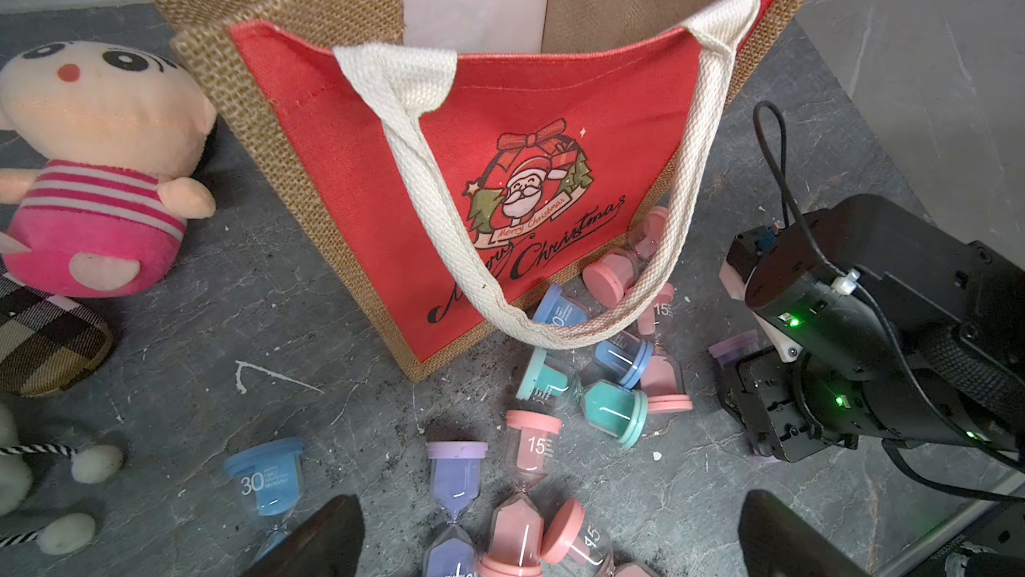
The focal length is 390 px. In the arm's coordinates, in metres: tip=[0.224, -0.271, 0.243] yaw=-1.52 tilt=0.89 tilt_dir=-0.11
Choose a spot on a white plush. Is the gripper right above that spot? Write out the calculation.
White plush: pixel (98, 461)
Spot straight below the gripper: (495, 491)
Gap right in the image ≈ -0.261 m
Gap up in the image ≈ 0.019 m
Image right, in the arm's axes = (cos(yaw), sin(yaw)) = (cos(-1.52), sin(-1.52)) = (0.051, -0.999)
Image up, in the arm's axes = (-sin(yaw), cos(yaw)) = (0.999, 0.051)
Move = gap right × image right + gap up × image up = -0.261 × (0.051, -0.999) + 0.019 × (0.999, 0.051) = (0.006, 0.262) m
Target = tip + move = (0.224, -0.271) + (0.006, 0.262) = (0.230, -0.009) m
Distance to move = √(0.006² + 0.262²) = 0.262 m
Lined up (within 0.02 m)? 0.262 ≥ 0.02, so no
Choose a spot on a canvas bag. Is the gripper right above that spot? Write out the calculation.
Canvas bag: pixel (414, 142)
Spot straight below the gripper: (495, 491)
Gap right in the image ≈ -0.047 m
Gap up in the image ≈ 0.110 m
Image right, in the arm's axes = (cos(yaw), sin(yaw)) = (cos(-1.52), sin(-1.52)) = (0.051, -0.999)
Image up, in the arm's axes = (-sin(yaw), cos(yaw)) = (0.999, 0.051)
Move = gap right × image right + gap up × image up = -0.047 × (0.051, -0.999) + 0.110 × (0.999, 0.051) = (0.107, 0.053) m
Target = tip + move = (0.224, -0.271) + (0.107, 0.053) = (0.331, -0.218) m
Distance to move = √(0.107² + 0.053²) = 0.119 m
Lined up (within 0.02 m)? 0.119 ≥ 0.02, so no
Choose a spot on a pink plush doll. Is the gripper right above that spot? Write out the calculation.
Pink plush doll: pixel (106, 107)
Spot straight below the gripper: (495, 491)
Gap right in the image ≈ -0.277 m
Gap up in the image ≈ 0.224 m
Image right, in the arm's axes = (cos(yaw), sin(yaw)) = (cos(-1.52), sin(-1.52)) = (0.051, -0.999)
Image up, in the arm's axes = (-sin(yaw), cos(yaw)) = (0.999, 0.051)
Move = gap right × image right + gap up × image up = -0.277 × (0.051, -0.999) + 0.224 × (0.999, 0.051) = (0.210, 0.288) m
Target = tip + move = (0.224, -0.271) + (0.210, 0.288) = (0.434, 0.017) m
Distance to move = √(0.210² + 0.288²) = 0.356 m
Lined up (within 0.02 m)? 0.356 ≥ 0.02, so no
